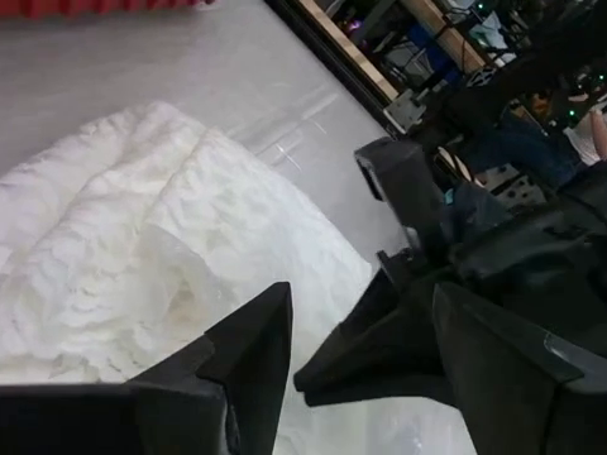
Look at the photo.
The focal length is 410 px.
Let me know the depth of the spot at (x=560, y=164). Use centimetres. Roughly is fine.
I'd say 220 centimetres.
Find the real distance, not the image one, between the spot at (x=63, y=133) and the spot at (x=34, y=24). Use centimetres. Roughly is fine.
They're about 11 centimetres apart.
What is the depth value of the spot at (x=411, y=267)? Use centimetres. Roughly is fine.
Close to 18 centimetres.
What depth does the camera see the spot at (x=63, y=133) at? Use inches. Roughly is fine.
The depth is 12 inches.
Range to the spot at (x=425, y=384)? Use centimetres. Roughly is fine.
Maybe 18 centimetres.
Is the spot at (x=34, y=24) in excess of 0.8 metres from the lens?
No
